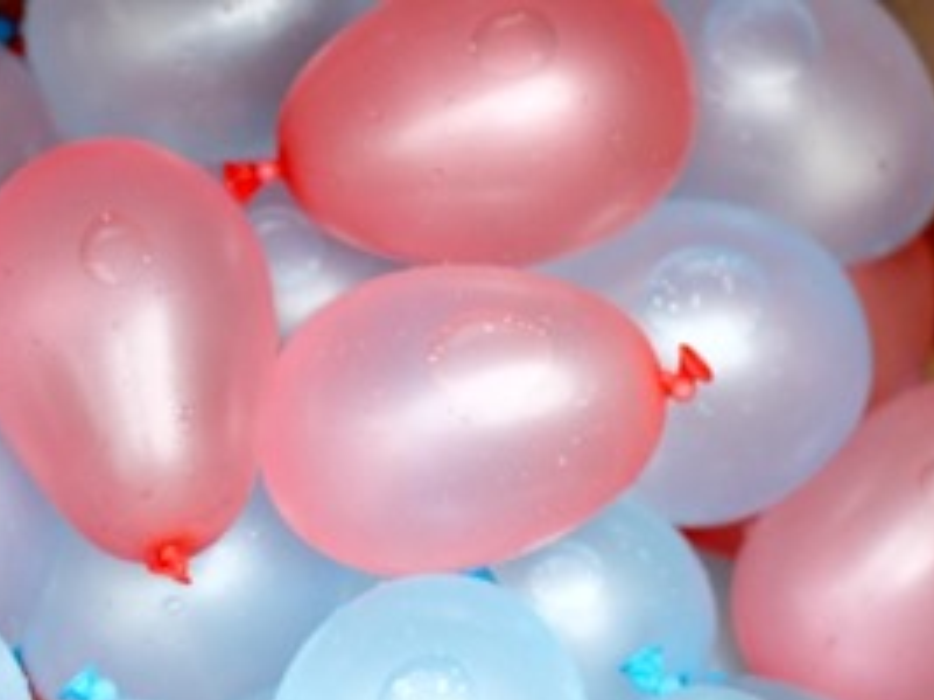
Depth estimate for pixel (851, 134), please. [cm] Just the number.
90.1

Depth estimate for the translucent balloon at (124, 341), please. [cm] Just the number.
82.8

Depth estimate for the pink water balloon at (460, 418), please. [cm] Just the number.
83.2

Depth estimate for pixel (8, 565), please. [cm] Just the number.
86.6

Depth estimate for pixel (883, 638), please. [cm] Just the number.
87.5

Depth estimate for pixel (407, 386), please. [cm] Just the number.
83.4

Calculate the distance from the pink water balloon at (460, 418) to the translucent balloon at (124, 341). [cm] Just the number.
6.7

